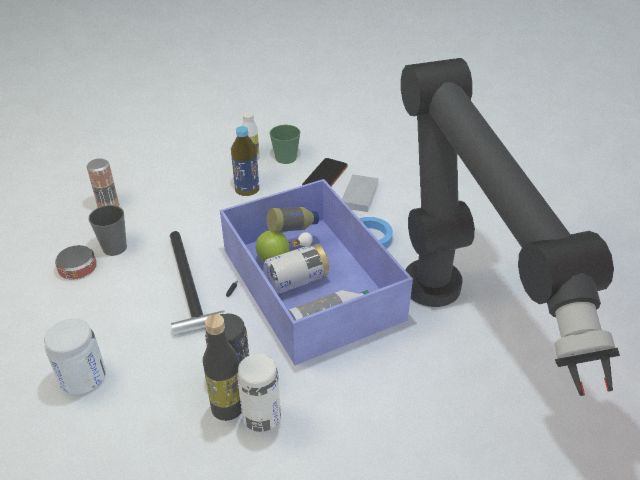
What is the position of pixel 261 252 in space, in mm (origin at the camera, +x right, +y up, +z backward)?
(-129, -28, -1478)

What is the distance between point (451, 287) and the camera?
1.421 m

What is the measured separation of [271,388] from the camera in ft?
3.684

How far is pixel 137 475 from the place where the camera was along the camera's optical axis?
3.706 feet

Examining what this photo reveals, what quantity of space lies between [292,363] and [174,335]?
0.250 meters

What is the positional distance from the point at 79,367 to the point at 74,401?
0.269ft

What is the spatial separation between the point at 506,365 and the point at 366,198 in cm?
56.9

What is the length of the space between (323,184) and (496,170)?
1.801 feet

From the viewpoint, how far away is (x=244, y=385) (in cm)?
111.8

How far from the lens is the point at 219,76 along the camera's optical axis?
7.321 ft

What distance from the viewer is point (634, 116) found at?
6.656ft

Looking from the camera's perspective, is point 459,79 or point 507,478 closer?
point 507,478

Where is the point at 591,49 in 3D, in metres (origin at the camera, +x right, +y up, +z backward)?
(0.964, 0.677, -2.385)

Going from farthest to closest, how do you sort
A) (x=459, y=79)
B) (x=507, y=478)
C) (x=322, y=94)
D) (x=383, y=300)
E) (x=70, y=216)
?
(x=322, y=94)
(x=70, y=216)
(x=383, y=300)
(x=459, y=79)
(x=507, y=478)

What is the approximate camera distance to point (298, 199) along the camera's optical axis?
156.9 cm

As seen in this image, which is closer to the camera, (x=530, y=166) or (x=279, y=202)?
(x=279, y=202)

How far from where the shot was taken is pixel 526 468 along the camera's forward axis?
113.8 cm

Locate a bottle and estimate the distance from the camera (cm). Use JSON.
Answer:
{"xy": [244, 163], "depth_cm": 166.1}
